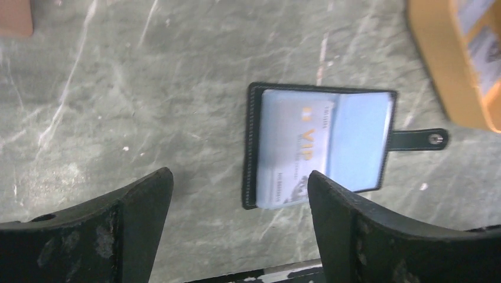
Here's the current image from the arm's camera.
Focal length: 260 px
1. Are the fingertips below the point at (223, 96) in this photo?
Yes
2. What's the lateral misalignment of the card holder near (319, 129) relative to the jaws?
Right 6.4 centimeters
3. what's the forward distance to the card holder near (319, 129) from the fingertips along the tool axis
6.4 centimeters
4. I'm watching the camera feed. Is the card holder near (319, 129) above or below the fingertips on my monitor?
Above
